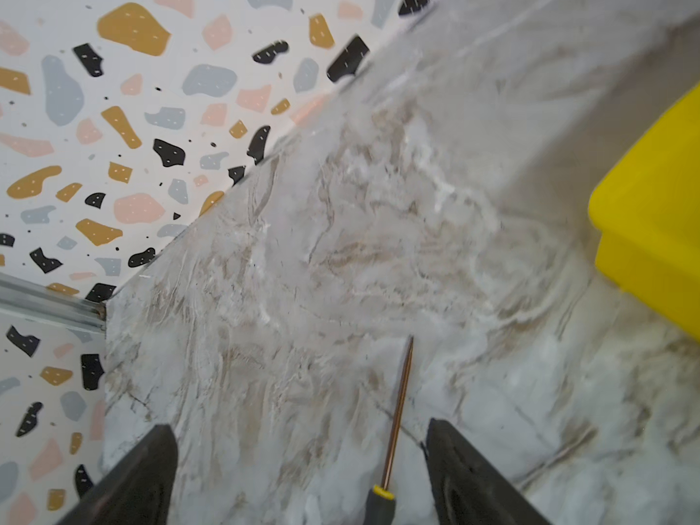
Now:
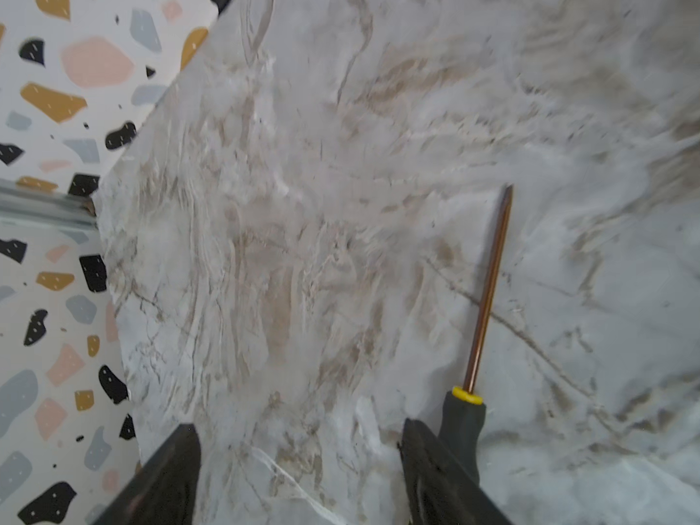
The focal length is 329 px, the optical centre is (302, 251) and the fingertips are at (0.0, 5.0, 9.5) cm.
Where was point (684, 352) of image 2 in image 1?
[513, 461]
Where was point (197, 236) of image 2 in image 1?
[193, 347]
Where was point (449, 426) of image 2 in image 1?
[369, 519]
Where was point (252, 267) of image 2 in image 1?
[235, 378]
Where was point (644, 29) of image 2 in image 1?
[480, 252]
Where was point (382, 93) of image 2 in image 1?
[338, 261]
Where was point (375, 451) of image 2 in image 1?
out of view
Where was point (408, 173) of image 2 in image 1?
[352, 318]
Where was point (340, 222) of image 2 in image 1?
[304, 349]
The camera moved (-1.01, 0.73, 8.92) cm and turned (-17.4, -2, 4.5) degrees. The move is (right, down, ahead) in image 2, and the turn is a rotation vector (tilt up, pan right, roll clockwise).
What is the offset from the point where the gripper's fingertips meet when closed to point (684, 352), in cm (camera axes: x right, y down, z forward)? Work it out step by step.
In image 1: (513, 461)
Lens distortion: small
Without the rotation = (513, 461) rotated by (17.4, 2, -4.5) degrees = (513, 328)
Parallax in x = 513 − 684 = -171 px
Pixels from centre = 513 − 302 = 211 px
Depth = (focal length × move right − pixels from centre × move ahead) ÷ parallax = (329 × (-1.01) − 211 × 8.92) ÷ (-171) = (-332.29 − 1882.12) ÷ (-171) = -2214.41 ÷ (-171) = 12.9 cm
Right of the camera ≈ 15.1 cm
Down from the camera ≈ 3.7 cm
From the fingertips = (right, down, depth) − fingertips = (15.1, 3.7, 12.9) − (0.0, 5.0, 9.5) = (15.1, -1.3, 3.4) cm
Would closing now pinch that exact spot? no
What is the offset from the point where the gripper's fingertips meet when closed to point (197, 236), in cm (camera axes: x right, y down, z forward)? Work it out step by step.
In image 1: (193, 347)
Lens distortion: small, but non-square pixels can throw off triangulation
Depth by eye ≈ 30.6 cm
Right of the camera = (x − centre x) × depth ÷ focal length = (197 − 302) × 30.6 ÷ 329 = -9.8 cm
Down from the camera = (y − centre y) × depth ÷ focal length = (236 − 251) × 30.6 ÷ 329 = -1.4 cm
From the fingertips = (right, down, depth) − fingertips = (-9.8, -1.4, 30.6) − (0.0, 5.0, 9.5) = (-9.8, -6.4, 21.1) cm
Would closing now pinch that exact spot? no
